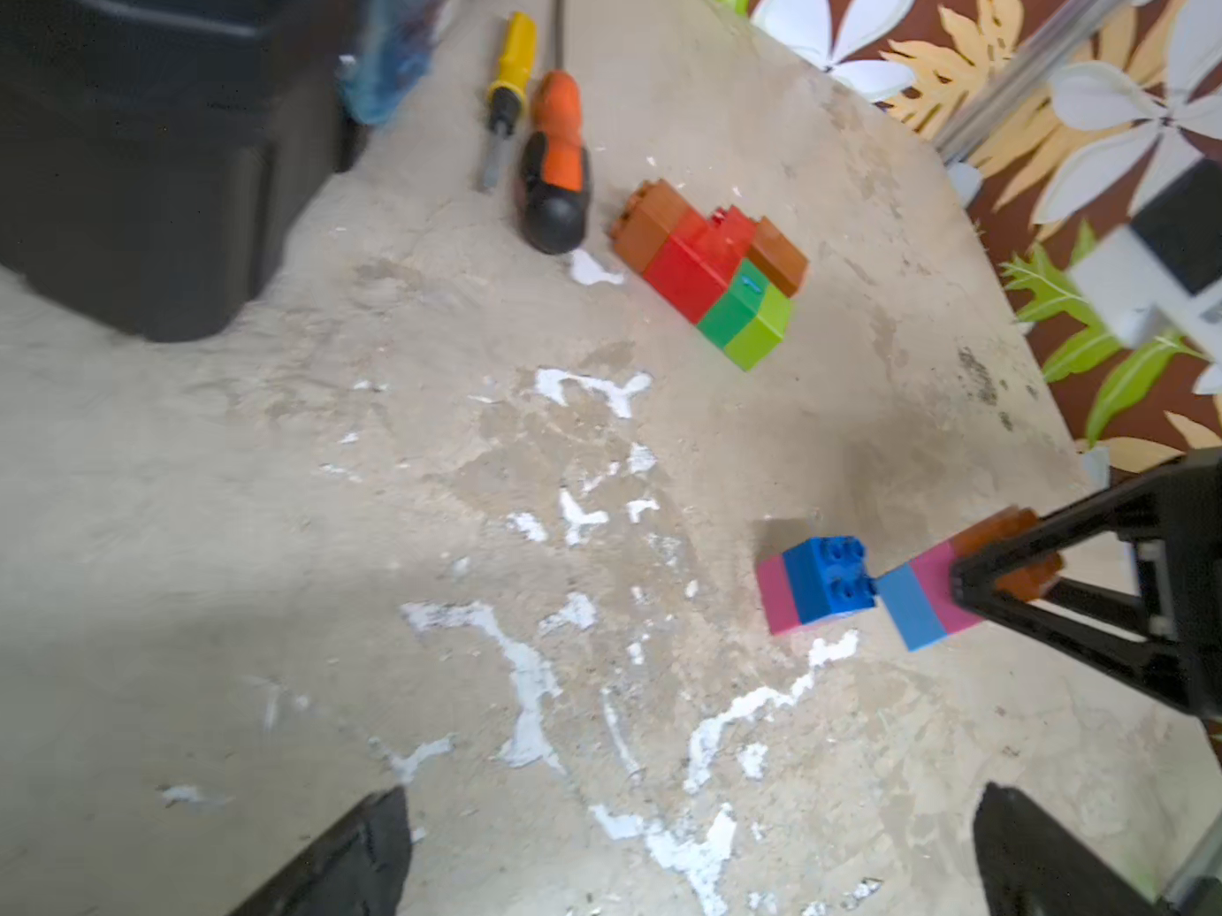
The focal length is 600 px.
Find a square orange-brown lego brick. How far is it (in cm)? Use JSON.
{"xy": [656, 205], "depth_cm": 29.4}
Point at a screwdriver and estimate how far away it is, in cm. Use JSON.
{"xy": [556, 161], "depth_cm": 26.2}
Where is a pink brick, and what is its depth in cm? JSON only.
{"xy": [774, 577], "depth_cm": 27.2}
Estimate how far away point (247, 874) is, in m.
0.145
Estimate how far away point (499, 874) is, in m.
0.176
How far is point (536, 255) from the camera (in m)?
0.278
